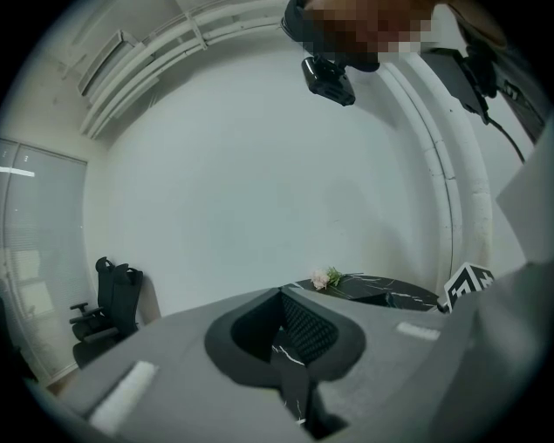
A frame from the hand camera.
Report the depth value at point x=231, y=204. [meters]
About 0.710 meters
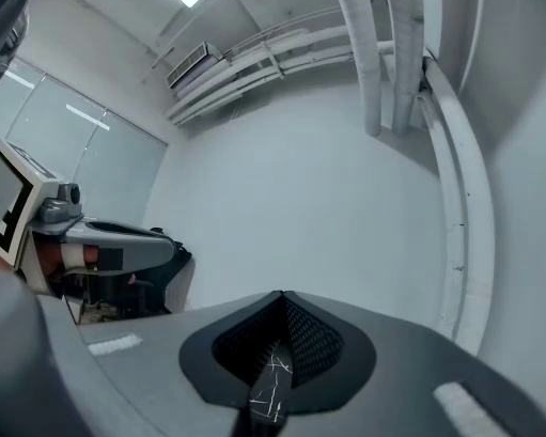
Report the depth value at point x=325, y=187. [meters]
About 1.064 meters
